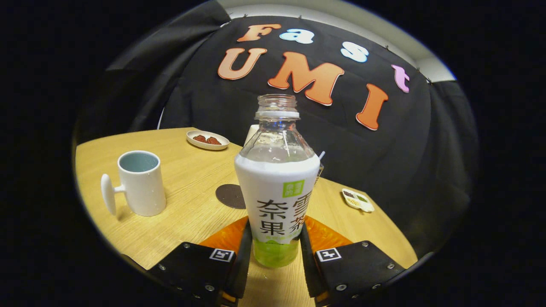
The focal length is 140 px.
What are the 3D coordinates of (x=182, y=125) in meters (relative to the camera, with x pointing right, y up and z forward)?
(-0.638, 0.256, 0.764)

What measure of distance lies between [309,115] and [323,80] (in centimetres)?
24.4

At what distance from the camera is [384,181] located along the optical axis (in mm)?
637

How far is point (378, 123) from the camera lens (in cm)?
58.4

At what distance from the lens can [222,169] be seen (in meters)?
0.35

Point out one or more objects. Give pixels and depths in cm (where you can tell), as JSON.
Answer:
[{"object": "white cup", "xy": [141, 183]}, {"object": "dark round coaster", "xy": [230, 195], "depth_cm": 25.4}, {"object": "small oval plate", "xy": [207, 140]}, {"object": "clear uncapped bottle", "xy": [276, 187]}, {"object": "small white dish", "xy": [358, 200], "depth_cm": 43.0}, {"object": "wooden table", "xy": [187, 179], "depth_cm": 24.8}]

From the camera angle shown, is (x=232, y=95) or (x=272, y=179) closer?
(x=272, y=179)

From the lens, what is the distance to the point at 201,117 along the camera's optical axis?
2.388 feet

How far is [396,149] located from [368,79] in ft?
1.63

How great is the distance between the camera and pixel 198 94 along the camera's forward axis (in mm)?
702

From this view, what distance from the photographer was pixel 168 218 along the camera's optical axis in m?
0.15

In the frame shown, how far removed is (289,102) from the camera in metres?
0.08

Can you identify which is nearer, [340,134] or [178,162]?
[178,162]

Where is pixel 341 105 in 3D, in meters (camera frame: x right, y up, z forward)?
(0.324, 0.309, 0.596)

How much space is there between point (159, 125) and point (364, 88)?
1.44 m

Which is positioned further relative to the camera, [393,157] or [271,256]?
[393,157]

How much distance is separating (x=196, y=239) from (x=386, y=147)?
87.9 cm

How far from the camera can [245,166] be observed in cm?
7.8
